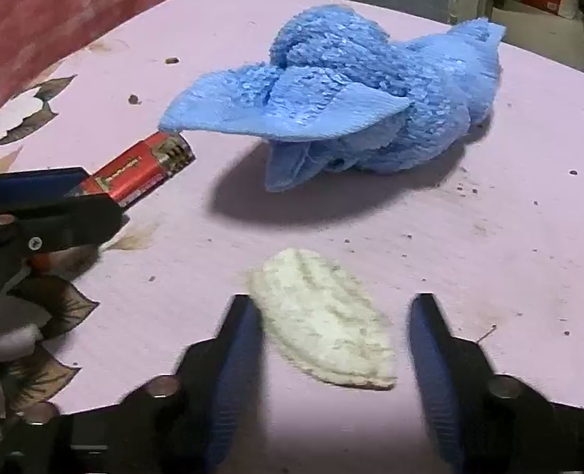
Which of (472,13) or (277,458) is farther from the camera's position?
(472,13)

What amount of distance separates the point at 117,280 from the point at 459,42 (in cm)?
16.0

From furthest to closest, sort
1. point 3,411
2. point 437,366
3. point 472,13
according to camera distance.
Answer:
1. point 472,13
2. point 3,411
3. point 437,366

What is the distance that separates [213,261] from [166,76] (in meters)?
0.128

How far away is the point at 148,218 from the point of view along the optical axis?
0.526 ft

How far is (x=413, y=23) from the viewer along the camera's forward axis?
231 mm

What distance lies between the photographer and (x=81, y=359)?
0.126m

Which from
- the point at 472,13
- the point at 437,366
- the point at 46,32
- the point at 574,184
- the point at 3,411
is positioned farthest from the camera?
the point at 472,13

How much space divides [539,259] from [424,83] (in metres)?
0.073

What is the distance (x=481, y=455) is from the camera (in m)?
0.064

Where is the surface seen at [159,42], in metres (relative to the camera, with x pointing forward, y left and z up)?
(0.245, 0.087, 0.122)

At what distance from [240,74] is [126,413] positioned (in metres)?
0.108

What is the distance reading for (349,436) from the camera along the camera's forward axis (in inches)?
4.22

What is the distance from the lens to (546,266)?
0.129 metres

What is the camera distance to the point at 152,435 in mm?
68

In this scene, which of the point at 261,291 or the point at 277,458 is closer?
the point at 277,458

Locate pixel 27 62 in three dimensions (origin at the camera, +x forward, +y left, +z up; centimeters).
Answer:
(26.0, 20.4, 12.4)

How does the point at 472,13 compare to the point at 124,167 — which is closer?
the point at 124,167

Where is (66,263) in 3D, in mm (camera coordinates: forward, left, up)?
(151, 88, -12)

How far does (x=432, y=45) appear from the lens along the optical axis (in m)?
0.147

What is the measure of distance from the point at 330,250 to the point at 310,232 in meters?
0.010

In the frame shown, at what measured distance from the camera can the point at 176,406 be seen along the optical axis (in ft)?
0.250
